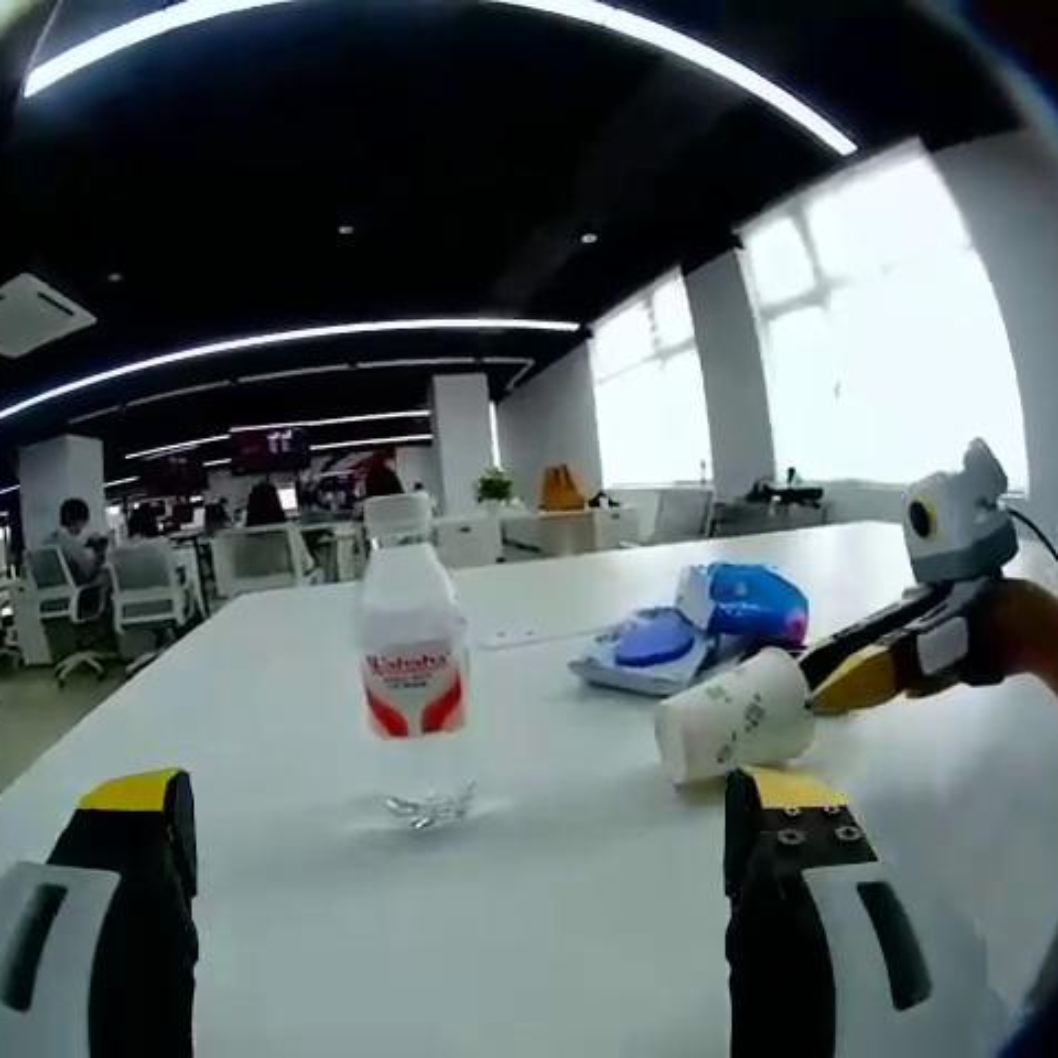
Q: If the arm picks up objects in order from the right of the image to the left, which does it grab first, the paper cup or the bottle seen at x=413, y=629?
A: the paper cup
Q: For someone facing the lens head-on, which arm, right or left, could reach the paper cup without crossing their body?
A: left
